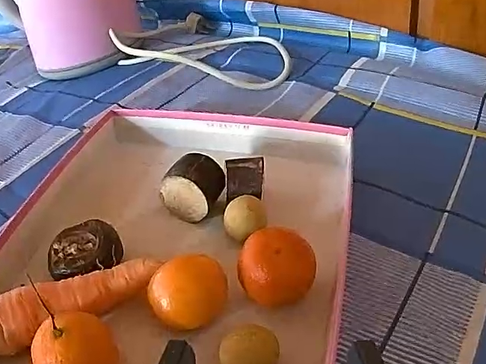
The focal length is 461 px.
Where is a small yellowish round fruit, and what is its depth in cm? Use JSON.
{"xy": [248, 353], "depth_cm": 19.3}
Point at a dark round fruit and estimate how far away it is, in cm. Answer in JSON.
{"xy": [86, 246], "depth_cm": 23.5}
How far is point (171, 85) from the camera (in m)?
0.433
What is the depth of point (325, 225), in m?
0.277
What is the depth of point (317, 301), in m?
0.233
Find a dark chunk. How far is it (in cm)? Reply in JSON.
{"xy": [244, 177], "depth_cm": 27.4}
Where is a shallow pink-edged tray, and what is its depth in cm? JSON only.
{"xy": [340, 232], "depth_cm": 24.6}
